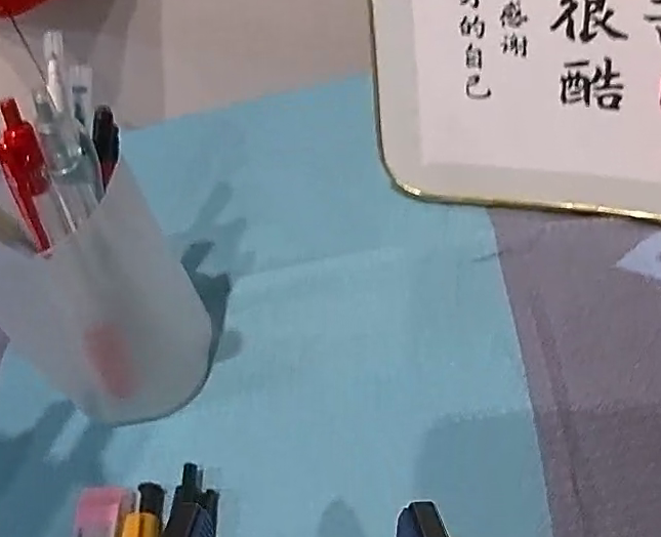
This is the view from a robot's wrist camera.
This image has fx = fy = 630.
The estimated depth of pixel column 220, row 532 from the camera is 20.3 centimeters.
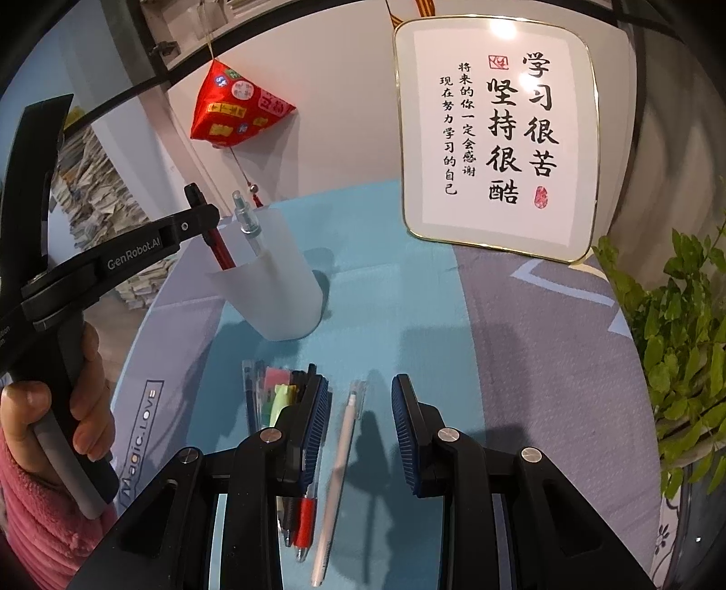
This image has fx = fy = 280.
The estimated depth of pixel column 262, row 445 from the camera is 6.9 centimeters.
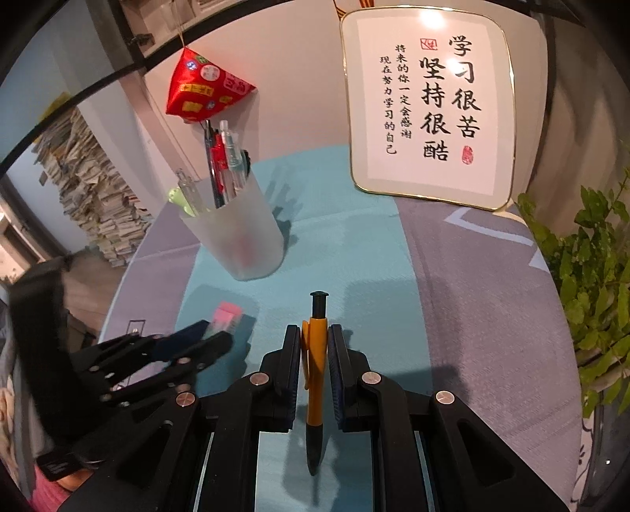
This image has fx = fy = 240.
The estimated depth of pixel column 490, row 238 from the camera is 19.7 centimeters.
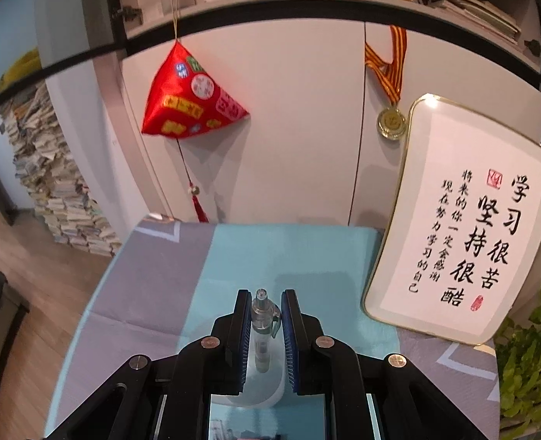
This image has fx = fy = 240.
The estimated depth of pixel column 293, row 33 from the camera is 32.5 centimeters.
